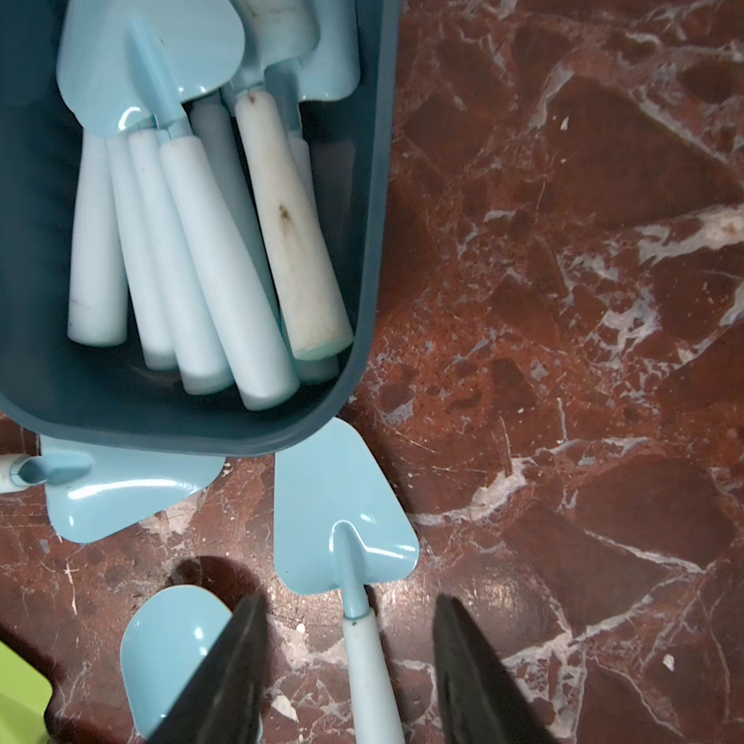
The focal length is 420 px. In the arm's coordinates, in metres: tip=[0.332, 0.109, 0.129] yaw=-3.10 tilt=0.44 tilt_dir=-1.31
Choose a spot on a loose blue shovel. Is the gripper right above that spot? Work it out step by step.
Loose blue shovel: pixel (345, 516)
Going straight down, the gripper lands at: (374, 477)
Error right in the image ~ -0.015 m
Error up in the image ~ -0.020 m
Image right, in the arm's axes = (cos(yaw), sin(yaw)) = (cos(-3.10), sin(-3.10)) = (-0.999, -0.042)
Image up, in the arm's axes = (-sin(yaw), cos(yaw)) = (0.042, -0.999)
Move = error right * image right + error up * image up = -0.015 * (-0.999, -0.042) + (-0.020) * (0.042, -0.999) = (0.014, 0.021) m
Goal = tip + move = (0.332, 0.109) + (0.014, 0.021) = (0.346, 0.130) m
Distance to move = sqrt(0.014**2 + 0.021**2) = 0.025 m
Lined up (within 0.02 m)? 0.025 >= 0.02, so no
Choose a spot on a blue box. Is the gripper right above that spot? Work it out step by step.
Blue box: pixel (10, 386)
Going straight down, the gripper lands at: (374, 477)
Error right in the image ~ -0.144 m
Error up in the image ~ 0.043 m
Image right, in the arm's axes = (cos(yaw), sin(yaw)) = (cos(-3.10), sin(-3.10)) = (-0.999, -0.042)
Image up, in the arm's axes = (-sin(yaw), cos(yaw)) = (0.042, -0.999)
Move = error right * image right + error up * image up = -0.144 * (-0.999, -0.042) + 0.043 * (0.042, -0.999) = (0.146, -0.037) m
Goal = tip + move = (0.332, 0.109) + (0.146, -0.037) = (0.478, 0.072) m
Distance to move = sqrt(0.146**2 + (-0.037)**2) = 0.151 m
Lined up (within 0.02 m)? 0.151 >= 0.02, so no
